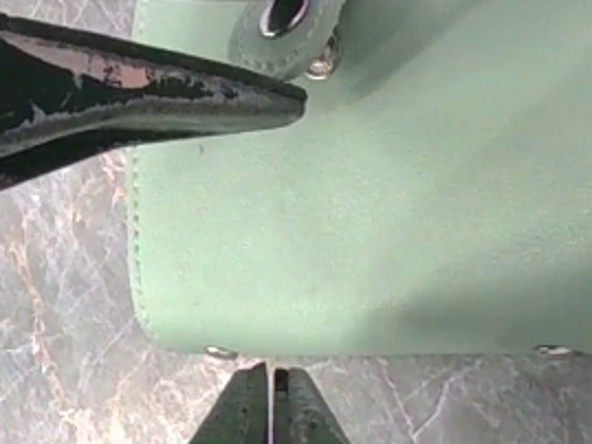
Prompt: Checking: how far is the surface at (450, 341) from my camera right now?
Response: 15.2 centimetres

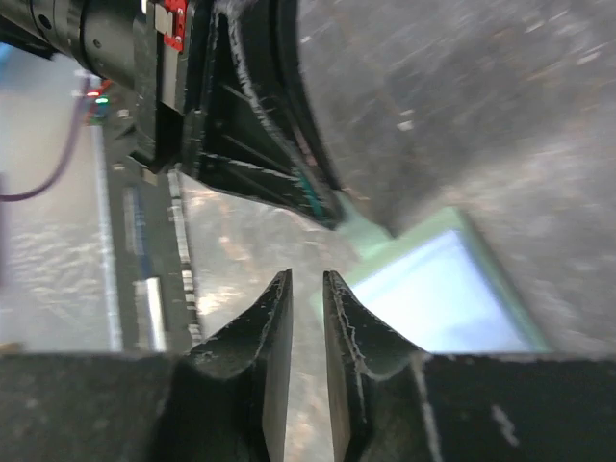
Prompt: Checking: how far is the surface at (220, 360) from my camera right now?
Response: 7.3 centimetres

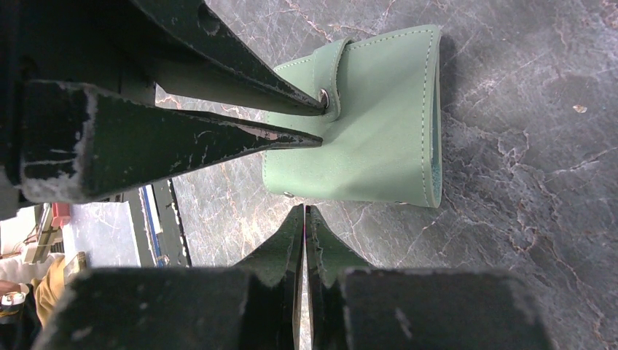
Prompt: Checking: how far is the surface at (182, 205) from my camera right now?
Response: 30.9 centimetres

